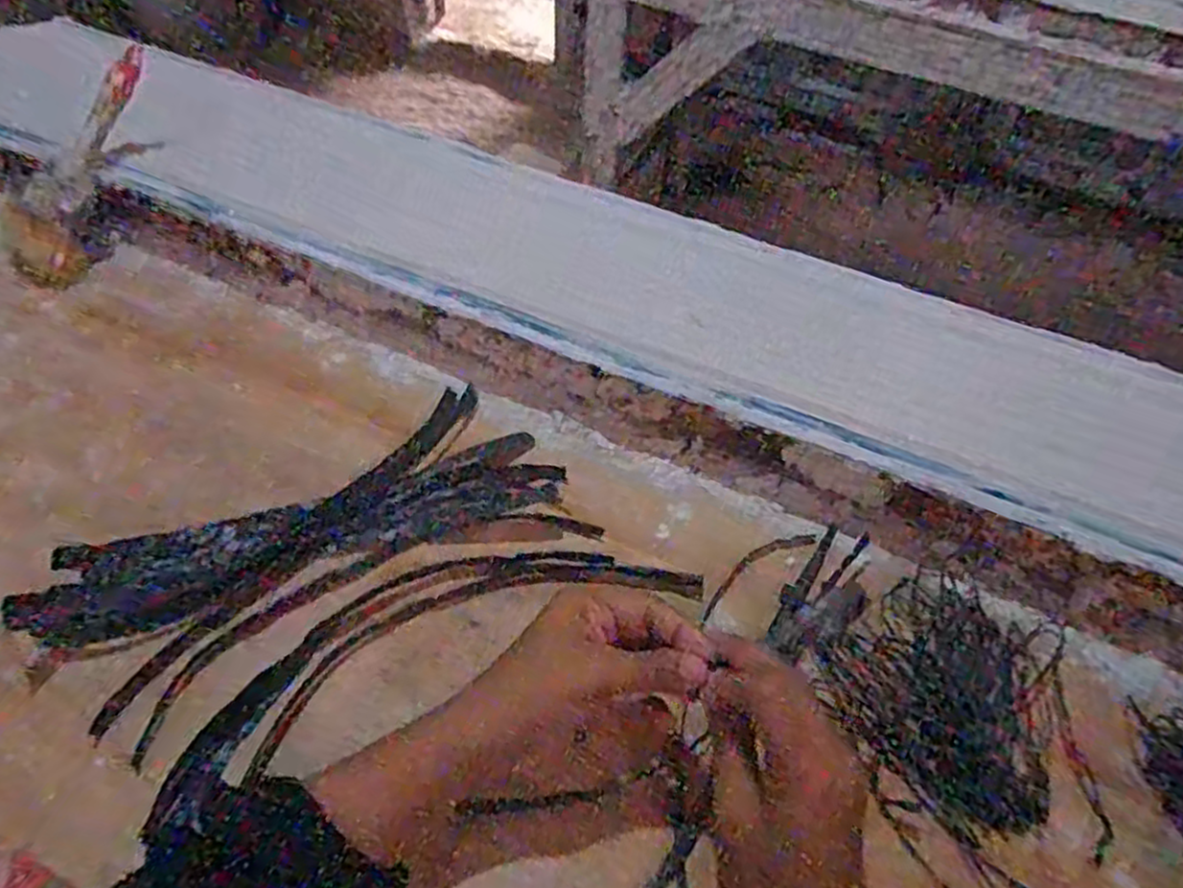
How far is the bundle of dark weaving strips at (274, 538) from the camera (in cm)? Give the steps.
Endpoints: (3, 598), (567, 474)
True span ≈ 37.5 cm
Span in the image = √((567 - 3)² + (598 - 474)²) = 577 px
Focal length ≈ 750 px
Depth = focal length × true span / span in the image = 750 × 37.5 / 577 = 48.7 cm
